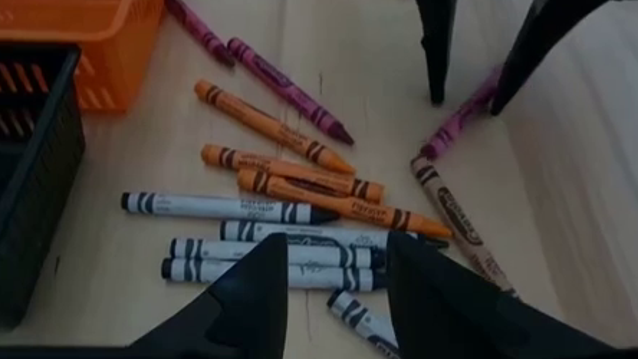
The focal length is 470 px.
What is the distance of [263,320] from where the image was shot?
73mm

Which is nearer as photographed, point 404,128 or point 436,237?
point 436,237

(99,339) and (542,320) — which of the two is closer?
(542,320)

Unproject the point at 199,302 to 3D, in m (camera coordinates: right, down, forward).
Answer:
(-0.018, 0.019, 0.071)

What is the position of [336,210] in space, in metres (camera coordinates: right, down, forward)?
(0.007, 0.013, 0.198)

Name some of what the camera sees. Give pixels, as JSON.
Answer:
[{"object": "white-blue crayons", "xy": [227, 252]}]

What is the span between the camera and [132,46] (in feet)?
0.691

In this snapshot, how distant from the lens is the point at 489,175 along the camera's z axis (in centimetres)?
21.7

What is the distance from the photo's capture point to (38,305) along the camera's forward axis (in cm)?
17.2

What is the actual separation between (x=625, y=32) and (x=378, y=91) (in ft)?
0.518

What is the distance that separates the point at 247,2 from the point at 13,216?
7.54 inches

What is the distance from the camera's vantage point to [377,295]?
7.17 inches

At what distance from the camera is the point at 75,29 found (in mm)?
259

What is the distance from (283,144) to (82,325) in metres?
0.112

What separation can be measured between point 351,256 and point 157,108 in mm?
124

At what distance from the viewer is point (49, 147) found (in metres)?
0.162

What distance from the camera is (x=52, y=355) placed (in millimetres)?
35

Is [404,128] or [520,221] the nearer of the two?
[520,221]
